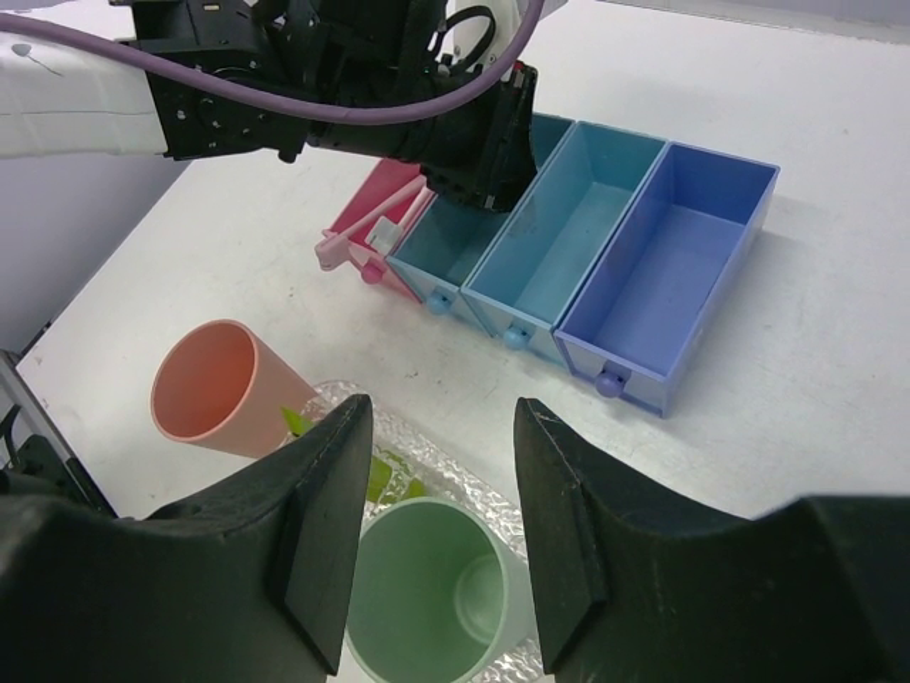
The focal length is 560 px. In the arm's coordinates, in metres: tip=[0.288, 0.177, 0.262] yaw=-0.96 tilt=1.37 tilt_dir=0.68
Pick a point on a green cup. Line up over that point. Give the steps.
Green cup: at (441, 596)
Going straight down, the gripper lands at: (586, 543)
Offset right in the picture ≈ -0.089 m
Offset up in the picture ≈ -0.032 m
Picture right, in the arm's axes = (cos(yaw), sin(yaw)) = (cos(-0.96), sin(-0.96)) = (0.574, -0.819)
Picture up, in the arm's axes = (-sin(yaw), cos(yaw)) = (0.819, 0.574)
Move = offset right * picture right + offset up * picture up = -0.089 * (0.574, -0.819) + (-0.032) * (0.819, 0.574) = (-0.077, 0.055) m
Goal = tip + move = (0.288, 0.177) + (-0.077, 0.055) = (0.211, 0.232) m
Length of the move = sqrt((-0.077)^2 + 0.055^2) = 0.095 m
Lined up already (within 0.02 m)? 0.095 >= 0.02, so no
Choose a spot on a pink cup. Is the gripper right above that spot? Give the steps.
Pink cup: at (222, 390)
Going straight down, the gripper lands at: (586, 543)
Offset right in the picture ≈ -0.253 m
Offset up in the picture ≈ 0.115 m
Picture right, in the arm's axes = (cos(yaw), sin(yaw)) = (cos(-0.96), sin(-0.96)) = (0.574, -0.819)
Picture up, in the arm's axes = (-sin(yaw), cos(yaw)) = (0.819, 0.574)
Move = offset right * picture right + offset up * picture up = -0.253 * (0.574, -0.819) + 0.115 * (0.819, 0.574) = (-0.051, 0.273) m
Goal = tip + move = (0.288, 0.177) + (-0.051, 0.273) = (0.237, 0.450) m
Length of the move = sqrt((-0.051)^2 + 0.273^2) = 0.278 m
Lined up (within 0.02 m)? 0.278 >= 0.02, so no
